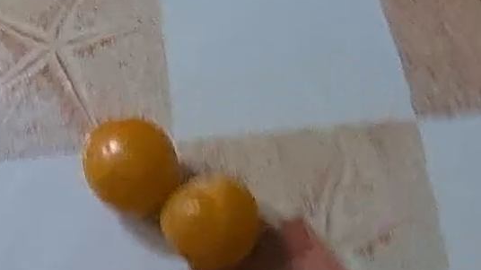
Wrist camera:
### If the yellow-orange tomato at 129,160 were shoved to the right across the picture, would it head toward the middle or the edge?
the middle

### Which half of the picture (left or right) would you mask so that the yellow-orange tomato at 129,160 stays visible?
right

